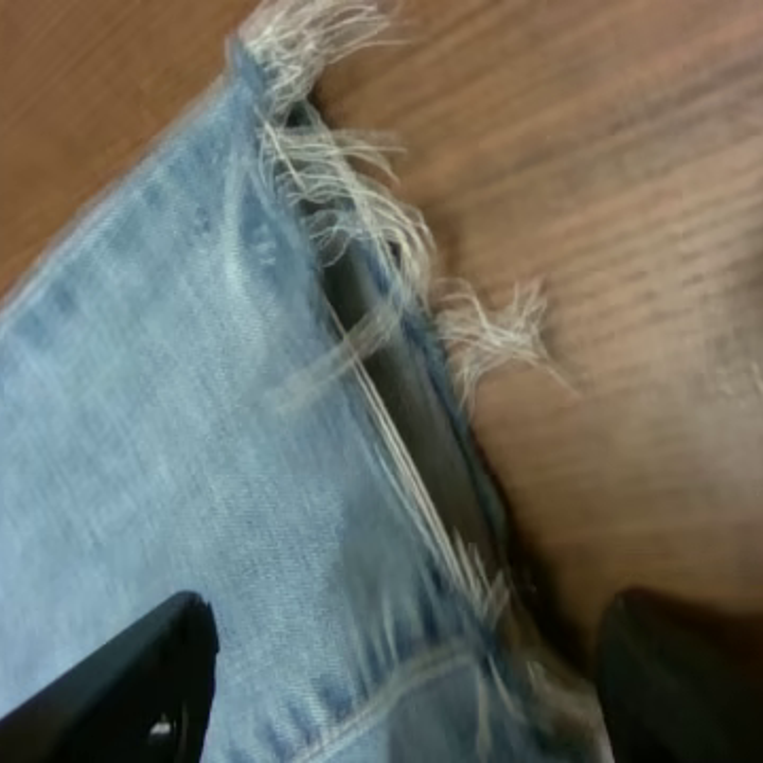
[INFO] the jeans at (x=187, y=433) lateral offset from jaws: Left by 45 mm
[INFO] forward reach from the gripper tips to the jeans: 53 mm
